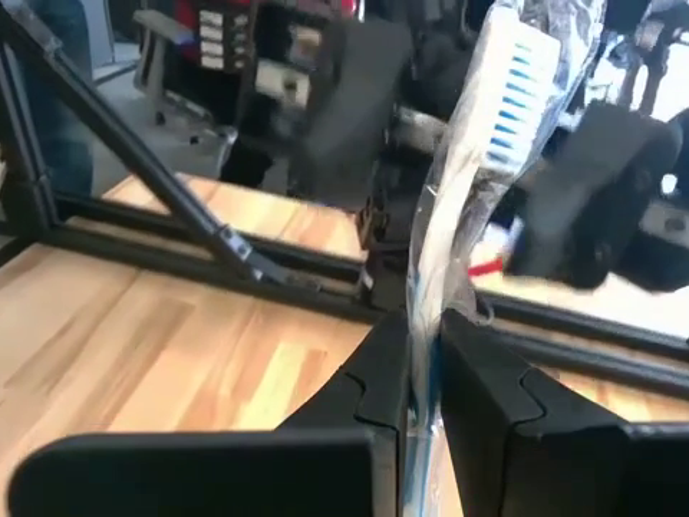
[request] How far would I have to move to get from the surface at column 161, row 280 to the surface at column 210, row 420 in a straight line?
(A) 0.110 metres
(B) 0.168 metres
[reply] B
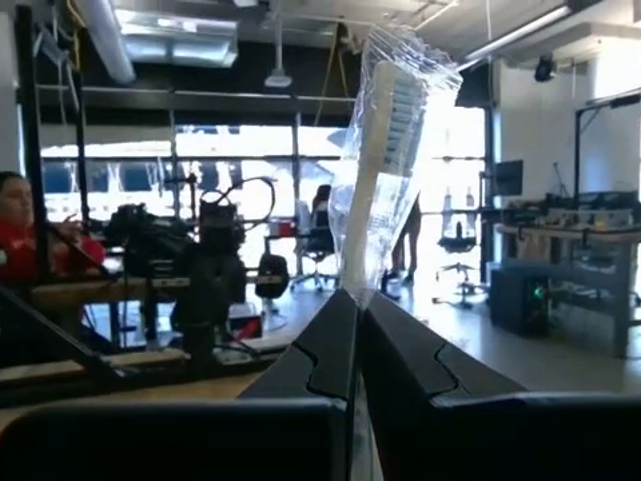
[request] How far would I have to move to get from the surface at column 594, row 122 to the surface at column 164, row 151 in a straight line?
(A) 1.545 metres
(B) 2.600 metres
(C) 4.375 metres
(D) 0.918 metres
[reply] C
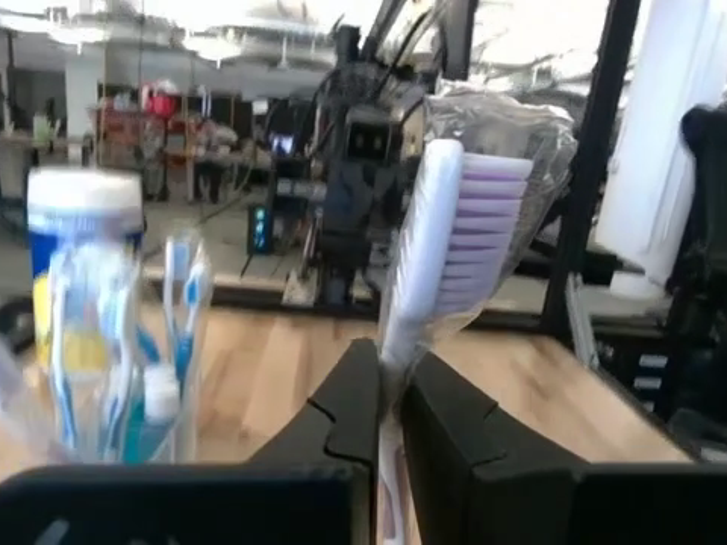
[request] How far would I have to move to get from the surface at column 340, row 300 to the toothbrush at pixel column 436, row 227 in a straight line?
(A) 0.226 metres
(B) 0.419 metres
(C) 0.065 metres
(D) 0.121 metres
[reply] B
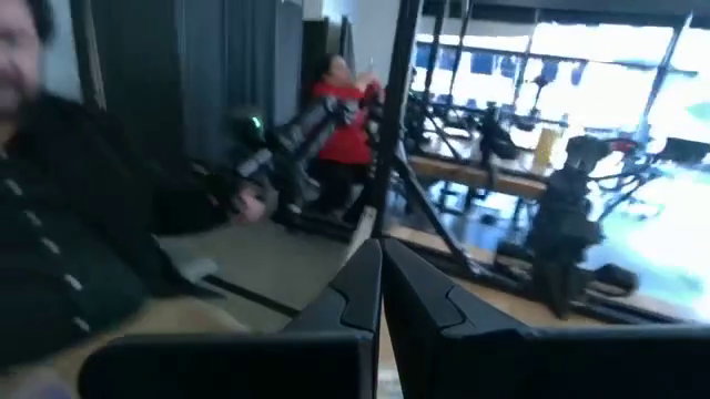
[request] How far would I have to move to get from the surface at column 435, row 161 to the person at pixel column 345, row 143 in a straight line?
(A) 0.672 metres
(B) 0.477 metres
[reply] A
